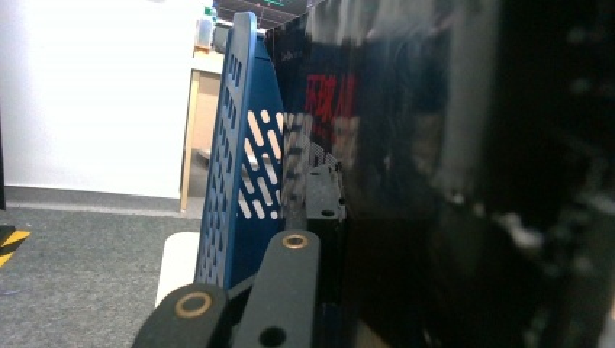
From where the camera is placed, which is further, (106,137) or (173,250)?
(106,137)

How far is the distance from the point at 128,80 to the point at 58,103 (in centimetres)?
27.3

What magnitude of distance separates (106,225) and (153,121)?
477 millimetres

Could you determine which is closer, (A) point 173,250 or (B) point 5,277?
(A) point 173,250

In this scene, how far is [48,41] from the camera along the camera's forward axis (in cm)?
111.8

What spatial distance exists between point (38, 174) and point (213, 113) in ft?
2.48

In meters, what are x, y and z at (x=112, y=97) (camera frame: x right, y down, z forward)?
(-0.781, -0.305, 1.247)

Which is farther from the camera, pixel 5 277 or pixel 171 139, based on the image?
pixel 171 139

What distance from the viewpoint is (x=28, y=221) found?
1.23 meters

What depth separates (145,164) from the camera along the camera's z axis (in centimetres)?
139.5

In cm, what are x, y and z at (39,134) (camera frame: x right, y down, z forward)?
(-105.9, -15.8, 123.2)

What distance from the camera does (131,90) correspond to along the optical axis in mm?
1254

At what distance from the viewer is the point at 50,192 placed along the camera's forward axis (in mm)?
1320

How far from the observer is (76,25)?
1120mm

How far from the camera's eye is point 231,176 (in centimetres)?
12.6

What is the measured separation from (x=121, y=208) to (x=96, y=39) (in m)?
0.71

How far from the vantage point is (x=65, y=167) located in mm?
1308
